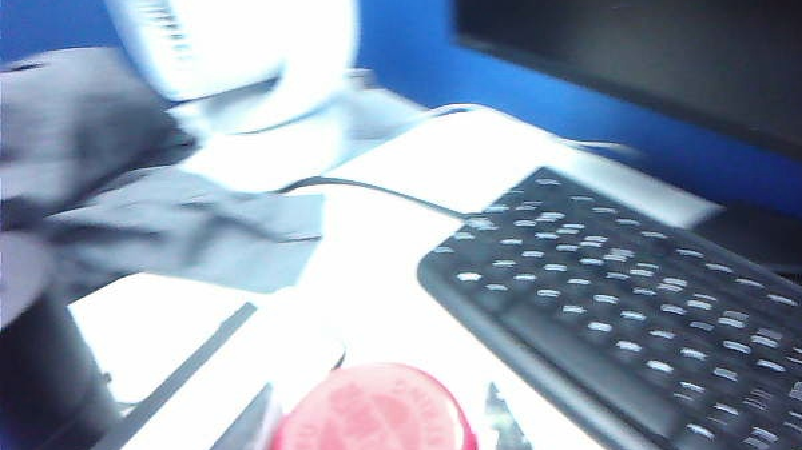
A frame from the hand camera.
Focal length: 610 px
forward reach from the gripper tips to the keyboard @ (669, 317) (millimeters):
197
the cap @ (370, 415) distance (gripper tips) (millimeters):
10
the keyboard @ (669, 317) left or right of hand:
right
